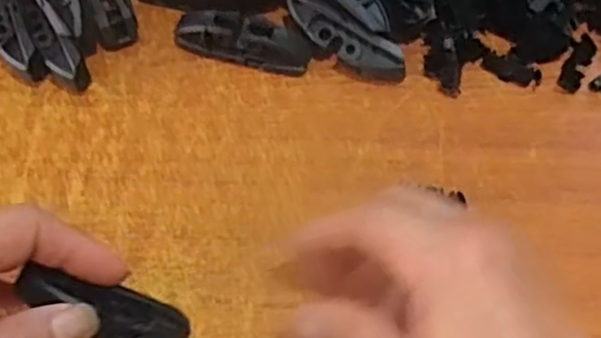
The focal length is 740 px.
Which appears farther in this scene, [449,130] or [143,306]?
[449,130]

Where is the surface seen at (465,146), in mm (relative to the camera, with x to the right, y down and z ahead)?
(83, -11, 369)

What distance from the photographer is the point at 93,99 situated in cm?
38.8

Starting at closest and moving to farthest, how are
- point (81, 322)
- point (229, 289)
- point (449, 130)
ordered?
point (81, 322), point (229, 289), point (449, 130)

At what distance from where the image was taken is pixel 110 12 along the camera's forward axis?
0.402 meters

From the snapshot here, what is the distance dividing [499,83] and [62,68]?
0.224 meters

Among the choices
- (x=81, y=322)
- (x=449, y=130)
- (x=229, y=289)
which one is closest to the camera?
(x=81, y=322)

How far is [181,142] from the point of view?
37.5cm

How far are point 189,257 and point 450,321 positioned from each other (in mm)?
149

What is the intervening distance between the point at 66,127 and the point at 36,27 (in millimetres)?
55

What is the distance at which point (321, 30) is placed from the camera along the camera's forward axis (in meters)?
0.387

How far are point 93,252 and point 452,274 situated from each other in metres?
0.144

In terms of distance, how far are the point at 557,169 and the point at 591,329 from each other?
7.9 centimetres

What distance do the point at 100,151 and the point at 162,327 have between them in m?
0.110

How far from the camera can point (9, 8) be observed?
39.4 cm

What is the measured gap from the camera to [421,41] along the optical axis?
0.399 metres

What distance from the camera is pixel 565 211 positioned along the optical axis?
0.349 m

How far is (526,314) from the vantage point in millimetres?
235

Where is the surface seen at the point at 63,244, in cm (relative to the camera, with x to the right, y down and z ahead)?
(-9.2, 2.9, 28.8)

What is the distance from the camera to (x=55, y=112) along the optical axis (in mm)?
386

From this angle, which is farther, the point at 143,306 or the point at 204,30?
the point at 204,30

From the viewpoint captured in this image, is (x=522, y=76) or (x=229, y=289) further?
(x=522, y=76)

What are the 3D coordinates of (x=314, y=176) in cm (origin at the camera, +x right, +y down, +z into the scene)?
(0.7, 0.4, 36.5)
